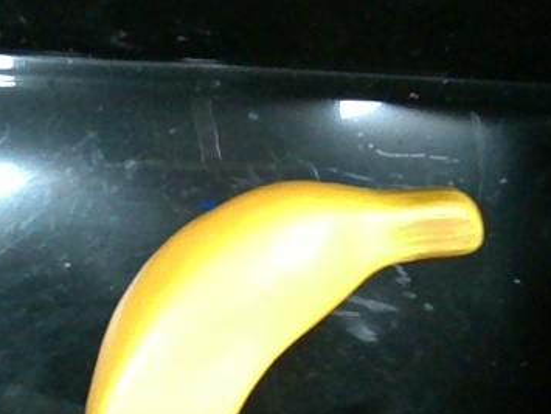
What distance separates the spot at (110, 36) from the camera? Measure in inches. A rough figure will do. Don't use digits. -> six inches
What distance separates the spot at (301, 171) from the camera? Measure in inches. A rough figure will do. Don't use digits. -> seven inches
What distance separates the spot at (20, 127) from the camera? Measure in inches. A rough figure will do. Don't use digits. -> six inches
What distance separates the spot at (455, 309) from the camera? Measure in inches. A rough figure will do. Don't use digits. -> seven inches
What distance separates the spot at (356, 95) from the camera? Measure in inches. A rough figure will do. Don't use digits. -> seven inches
